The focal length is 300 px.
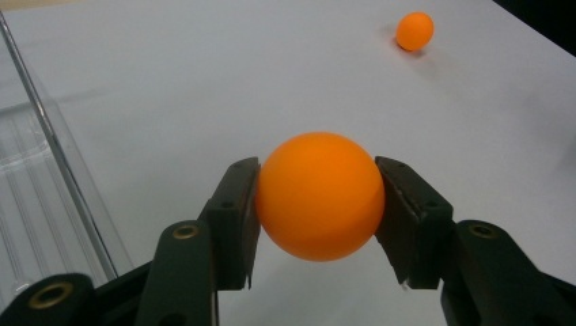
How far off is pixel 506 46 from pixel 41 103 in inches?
20.61

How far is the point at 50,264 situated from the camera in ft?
0.532

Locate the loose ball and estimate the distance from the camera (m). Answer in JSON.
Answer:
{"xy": [415, 31], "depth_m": 0.319}

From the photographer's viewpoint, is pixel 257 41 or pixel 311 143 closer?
pixel 311 143

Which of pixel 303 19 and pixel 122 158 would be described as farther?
pixel 303 19

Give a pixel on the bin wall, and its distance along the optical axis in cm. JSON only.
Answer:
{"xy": [46, 136], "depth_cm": 19.8}

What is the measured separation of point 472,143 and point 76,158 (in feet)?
1.098

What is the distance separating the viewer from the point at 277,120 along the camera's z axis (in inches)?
9.81

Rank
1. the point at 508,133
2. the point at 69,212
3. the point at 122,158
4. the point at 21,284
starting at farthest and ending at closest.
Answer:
the point at 508,133, the point at 122,158, the point at 69,212, the point at 21,284

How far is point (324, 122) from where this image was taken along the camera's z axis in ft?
0.849

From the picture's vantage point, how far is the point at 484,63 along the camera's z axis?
366mm

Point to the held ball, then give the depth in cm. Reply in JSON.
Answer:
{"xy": [319, 196], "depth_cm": 6.7}

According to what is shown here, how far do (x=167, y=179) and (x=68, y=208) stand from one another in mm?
59

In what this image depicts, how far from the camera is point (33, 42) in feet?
0.766

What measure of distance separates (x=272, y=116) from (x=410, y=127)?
0.439ft

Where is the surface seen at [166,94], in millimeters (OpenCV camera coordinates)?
(-98, -56, 237)

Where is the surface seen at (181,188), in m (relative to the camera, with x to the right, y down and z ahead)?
(-0.073, 0.017, 0.201)

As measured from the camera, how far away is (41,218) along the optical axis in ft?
0.566

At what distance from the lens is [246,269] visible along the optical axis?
0.253 feet

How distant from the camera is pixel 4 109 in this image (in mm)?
201
